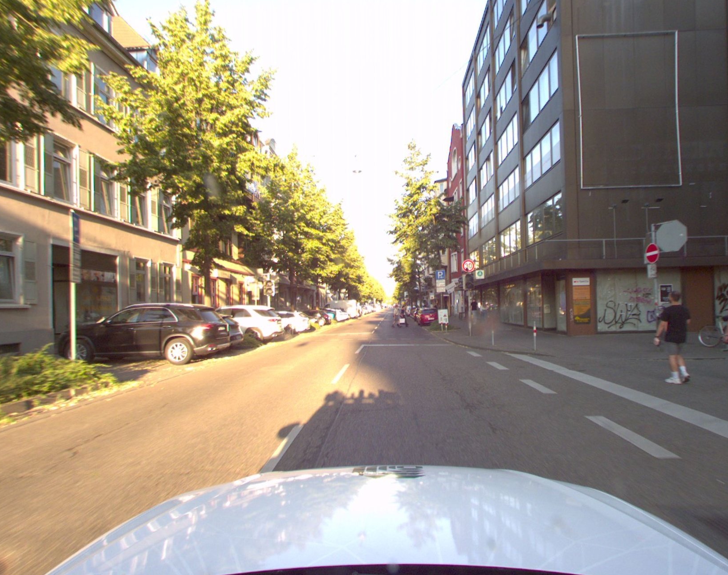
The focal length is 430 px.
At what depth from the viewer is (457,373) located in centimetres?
931

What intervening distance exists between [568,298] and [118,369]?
53.8 feet

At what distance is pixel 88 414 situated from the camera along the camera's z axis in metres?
6.59

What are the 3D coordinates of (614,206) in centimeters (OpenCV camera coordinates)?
(1038, -328, 1755)

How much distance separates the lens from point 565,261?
16.9 metres

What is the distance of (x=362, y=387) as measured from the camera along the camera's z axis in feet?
26.4

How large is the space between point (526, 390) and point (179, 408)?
569 centimetres

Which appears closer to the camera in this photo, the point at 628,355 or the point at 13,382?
the point at 13,382

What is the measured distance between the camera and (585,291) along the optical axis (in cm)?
1761

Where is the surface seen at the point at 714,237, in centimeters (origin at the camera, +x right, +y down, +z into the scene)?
(1444, -199, 1720)

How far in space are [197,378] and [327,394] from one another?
4.04 m

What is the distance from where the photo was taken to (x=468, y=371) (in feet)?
31.6

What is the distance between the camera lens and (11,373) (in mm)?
7956

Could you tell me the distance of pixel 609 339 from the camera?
15.6 m

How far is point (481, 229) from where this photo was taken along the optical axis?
3560 centimetres

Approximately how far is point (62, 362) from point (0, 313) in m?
7.92

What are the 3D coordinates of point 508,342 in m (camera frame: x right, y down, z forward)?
(5.72, 2.12, 16.66)

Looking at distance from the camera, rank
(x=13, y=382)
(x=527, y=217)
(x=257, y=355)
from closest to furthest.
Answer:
(x=13, y=382) → (x=257, y=355) → (x=527, y=217)

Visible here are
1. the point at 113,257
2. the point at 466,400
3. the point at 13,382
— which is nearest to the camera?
the point at 466,400

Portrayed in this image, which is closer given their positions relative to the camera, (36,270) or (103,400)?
(103,400)

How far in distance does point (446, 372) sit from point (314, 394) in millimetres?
3448

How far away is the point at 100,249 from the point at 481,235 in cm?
2658

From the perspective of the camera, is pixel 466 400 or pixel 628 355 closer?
pixel 466 400
